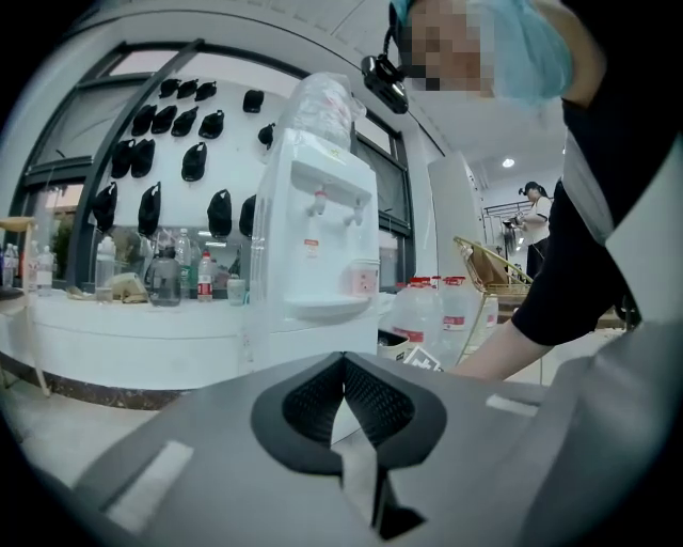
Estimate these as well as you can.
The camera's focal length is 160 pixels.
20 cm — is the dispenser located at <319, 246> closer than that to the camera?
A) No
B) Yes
A)
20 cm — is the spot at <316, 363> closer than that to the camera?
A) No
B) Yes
B)
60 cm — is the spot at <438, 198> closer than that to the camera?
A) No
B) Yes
A)
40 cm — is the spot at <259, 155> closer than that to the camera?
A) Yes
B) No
B)
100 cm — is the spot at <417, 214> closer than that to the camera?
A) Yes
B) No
B)
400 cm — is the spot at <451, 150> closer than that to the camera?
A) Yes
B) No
A)
